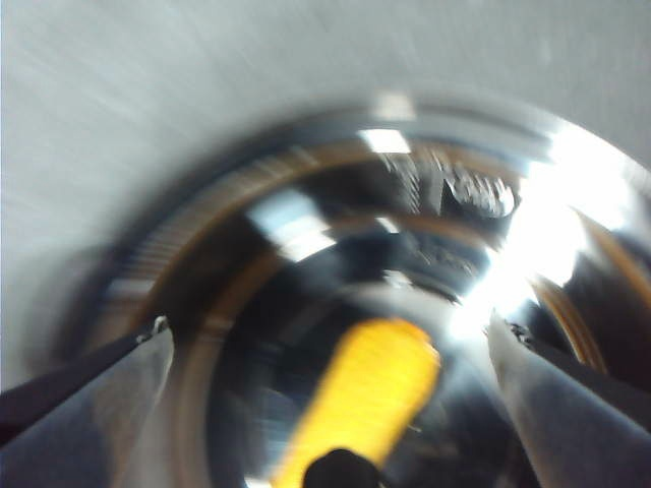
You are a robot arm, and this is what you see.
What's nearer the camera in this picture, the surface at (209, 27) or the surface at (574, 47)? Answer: Depth-wise, of the surface at (209, 27) and the surface at (574, 47), the nearer is the surface at (574, 47).
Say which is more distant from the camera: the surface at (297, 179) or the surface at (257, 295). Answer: Looking at the surface at (297, 179) and the surface at (257, 295), the one further back is the surface at (257, 295).
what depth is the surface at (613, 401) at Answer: Looking through the camera, the surface at (613, 401) is about 3.5 in away.
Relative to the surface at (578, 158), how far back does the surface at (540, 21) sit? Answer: From the camera, the surface at (540, 21) is more distant than the surface at (578, 158) by 7.5 in.
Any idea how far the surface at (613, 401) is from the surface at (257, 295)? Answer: A string stretched from the surface at (613, 401) to the surface at (257, 295) would measure 6.9 in.
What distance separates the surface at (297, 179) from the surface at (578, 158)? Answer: A string stretched from the surface at (297, 179) to the surface at (578, 158) would measure 4.2 in.
